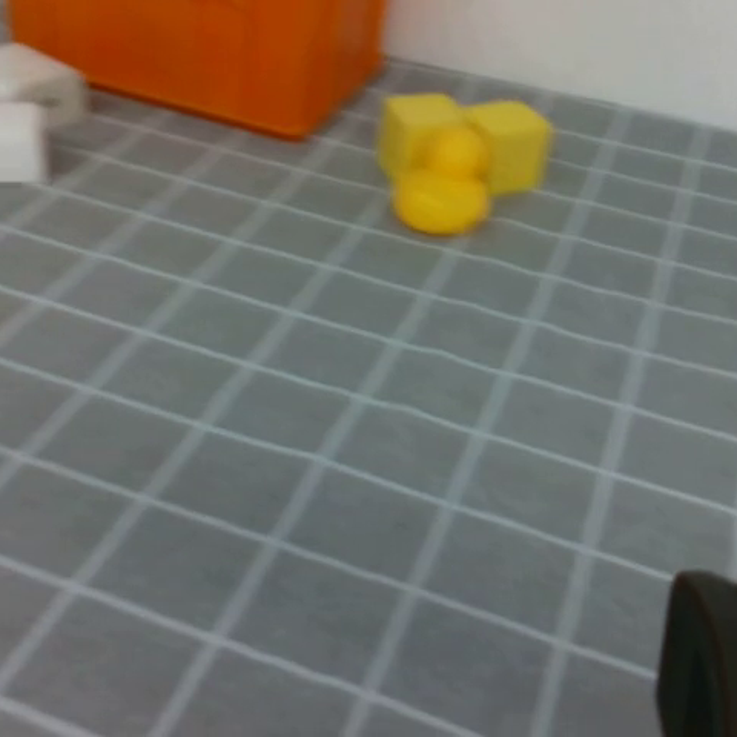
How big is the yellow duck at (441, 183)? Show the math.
Real size ≈ 5.4 cm
Opposite edges: (441, 131), (441, 234)
Size in pixels = 234 − 131 = 103 px
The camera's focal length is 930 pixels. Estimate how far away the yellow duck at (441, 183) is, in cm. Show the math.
Distance = focal length × real size ÷ size in pixels = 930 × 5.4 ÷ 103 = 48.8 cm
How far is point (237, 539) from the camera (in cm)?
31.8
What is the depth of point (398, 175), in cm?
50.2
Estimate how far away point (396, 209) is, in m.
0.483
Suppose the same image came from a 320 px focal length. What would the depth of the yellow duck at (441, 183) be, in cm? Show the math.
Distance = focal length × real size ÷ size in pixels = 320 × 5.4 ÷ 103 = 16.8 cm
